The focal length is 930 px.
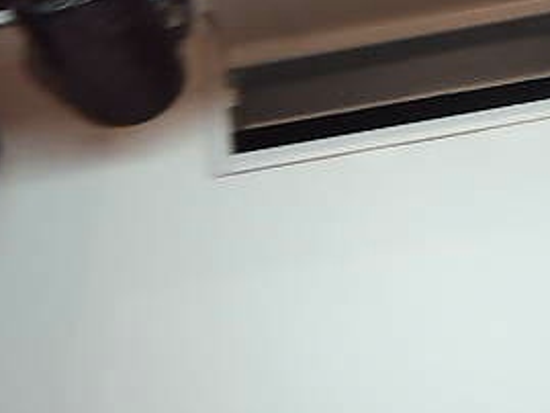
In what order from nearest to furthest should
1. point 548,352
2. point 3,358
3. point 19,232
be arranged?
point 548,352 < point 3,358 < point 19,232

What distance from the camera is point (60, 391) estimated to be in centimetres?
50.0

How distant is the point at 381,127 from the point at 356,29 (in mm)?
84

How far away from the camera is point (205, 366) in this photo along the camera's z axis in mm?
488

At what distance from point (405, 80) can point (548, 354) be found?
0.660 feet

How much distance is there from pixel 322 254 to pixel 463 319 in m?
0.088

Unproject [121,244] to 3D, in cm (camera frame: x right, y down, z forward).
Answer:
(-8.5, 2.1, 54.5)

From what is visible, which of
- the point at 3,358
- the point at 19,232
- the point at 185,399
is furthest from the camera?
the point at 19,232

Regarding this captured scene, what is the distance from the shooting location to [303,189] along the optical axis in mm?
538

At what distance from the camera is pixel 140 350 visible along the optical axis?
1.649 feet

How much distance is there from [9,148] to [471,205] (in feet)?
0.943

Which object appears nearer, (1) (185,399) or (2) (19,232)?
(1) (185,399)

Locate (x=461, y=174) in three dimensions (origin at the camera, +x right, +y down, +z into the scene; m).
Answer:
(0.105, -0.018, 0.519)

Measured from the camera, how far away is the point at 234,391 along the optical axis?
477mm

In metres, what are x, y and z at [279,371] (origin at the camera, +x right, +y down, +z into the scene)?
(0.002, 0.084, 0.477)

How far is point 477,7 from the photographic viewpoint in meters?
0.589

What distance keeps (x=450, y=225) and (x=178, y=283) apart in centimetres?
15.1

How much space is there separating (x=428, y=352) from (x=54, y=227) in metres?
0.233

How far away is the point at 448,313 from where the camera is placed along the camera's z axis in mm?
472

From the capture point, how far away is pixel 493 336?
1.508 ft

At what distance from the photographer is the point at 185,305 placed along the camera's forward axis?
0.512m

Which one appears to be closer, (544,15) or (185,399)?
(185,399)
